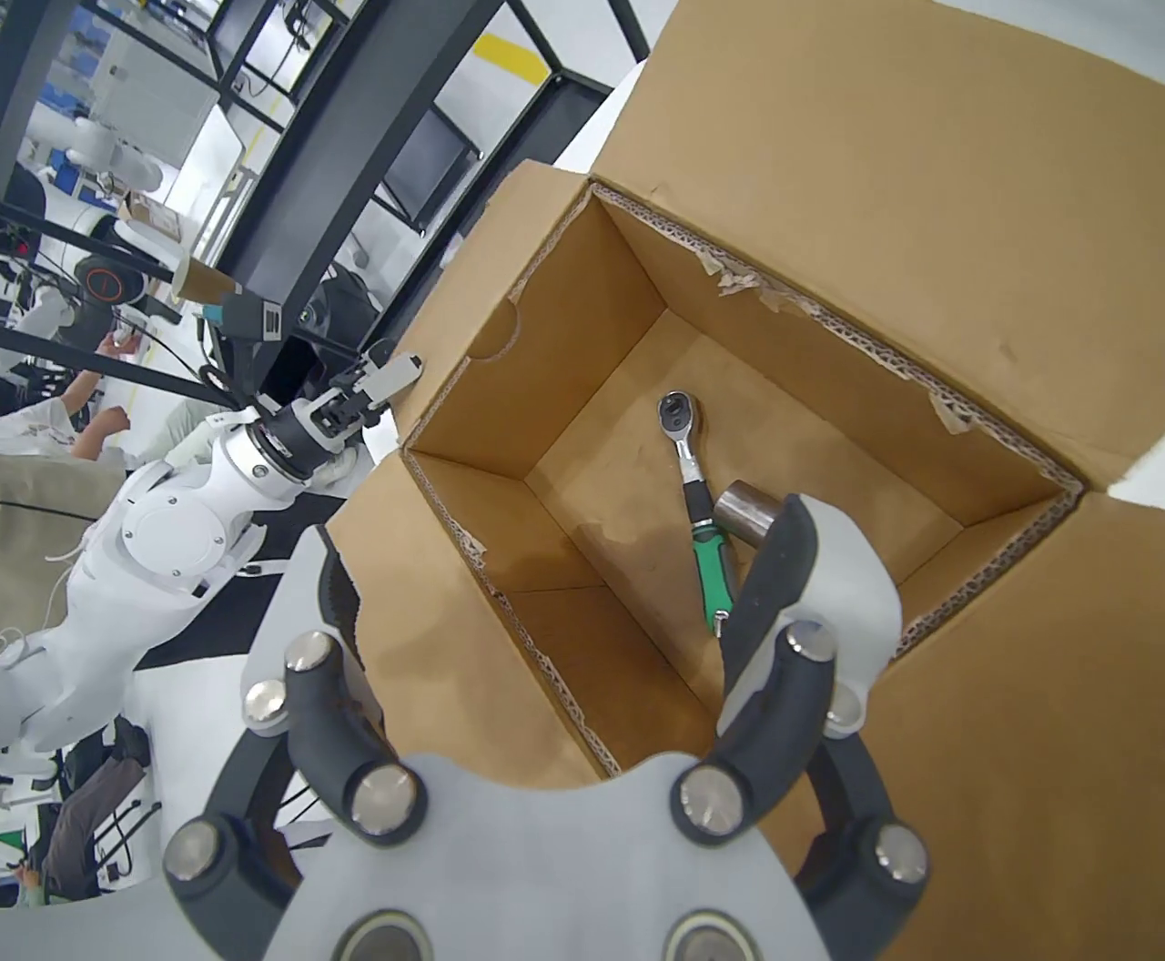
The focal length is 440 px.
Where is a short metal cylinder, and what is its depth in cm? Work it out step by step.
Pixel: (746, 511)
Edge pixels: (731, 533), (757, 489)
Size in the image = √((757 - 731)² + (533 - 489)²) = 51 px
Actual size ≈ 3.7 cm
Distance from the camera = focal length · actual size / size in the image = 440 · 3.7 / 51 = 31.9 cm
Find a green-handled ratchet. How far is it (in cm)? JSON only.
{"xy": [677, 409], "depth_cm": 37.1}
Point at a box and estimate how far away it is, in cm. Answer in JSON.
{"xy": [884, 231], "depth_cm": 17.3}
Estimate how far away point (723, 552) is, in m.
0.331
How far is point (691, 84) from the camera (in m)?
0.226
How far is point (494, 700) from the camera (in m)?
0.248
